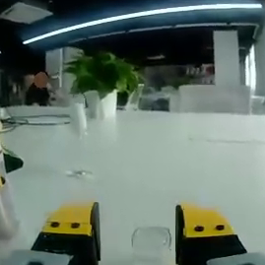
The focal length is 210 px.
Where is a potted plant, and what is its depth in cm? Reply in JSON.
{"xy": [101, 75], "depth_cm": 89.1}
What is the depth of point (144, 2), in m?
3.602
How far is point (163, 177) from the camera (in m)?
0.310
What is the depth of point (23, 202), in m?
0.209
